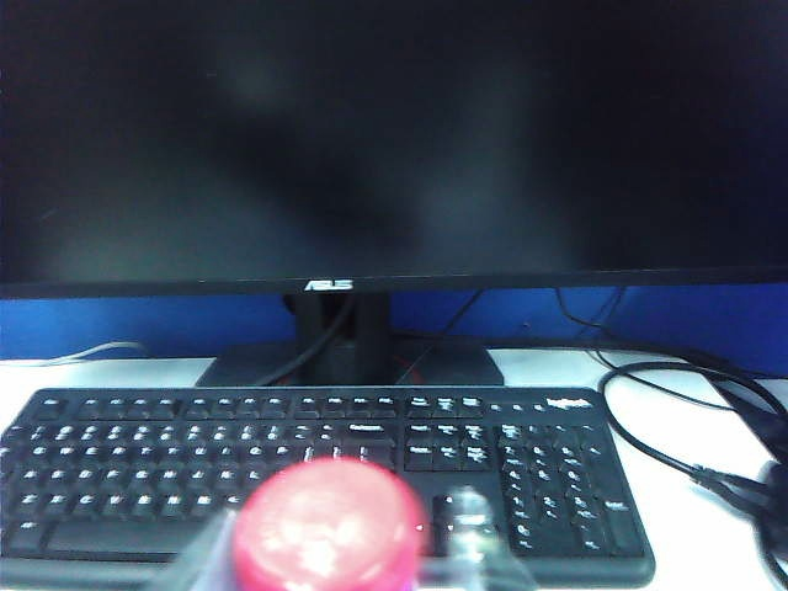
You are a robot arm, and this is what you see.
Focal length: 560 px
**How big is the gap between the gripper tips and the red cap?**
0.004 m

**Which way must you shift to be aligned with the keyboard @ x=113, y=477: left or right?**
left

**Along the line the hand is pointing, how far ahead of the fingertips does the keyboard lie?**
0.189 m

